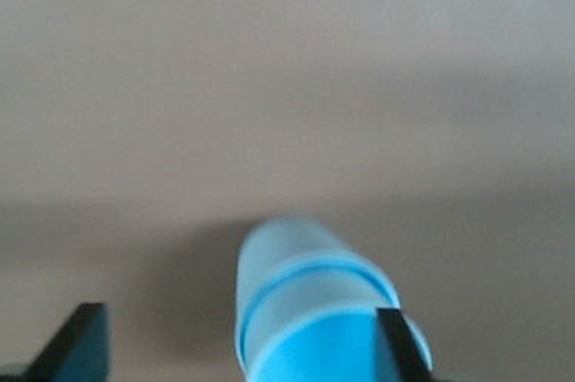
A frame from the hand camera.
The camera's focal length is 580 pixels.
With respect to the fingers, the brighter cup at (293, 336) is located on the right.
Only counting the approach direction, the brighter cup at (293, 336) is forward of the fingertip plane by 7.2cm.
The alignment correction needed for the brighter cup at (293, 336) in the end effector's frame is 1.7cm right and 2.9cm down.
